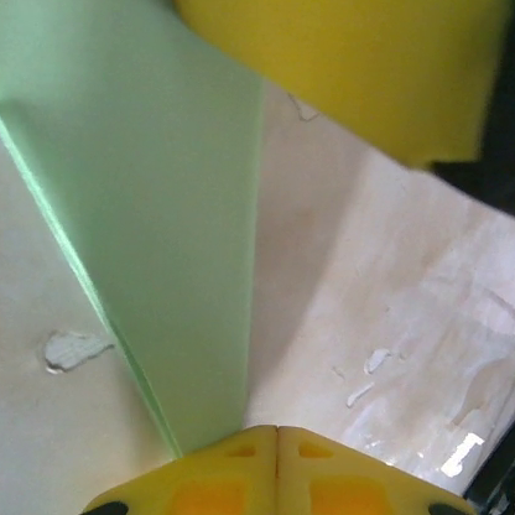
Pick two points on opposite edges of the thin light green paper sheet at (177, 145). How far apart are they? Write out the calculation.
Physical size: about 3.2 cm
Edge pixels: (47, 217), (260, 101)
Size in the image = sqrt((260 - 47)^2 + (217 - 101)^2) = 243 px
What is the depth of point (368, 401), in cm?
13.1
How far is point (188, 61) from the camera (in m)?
0.057
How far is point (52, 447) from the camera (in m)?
0.066
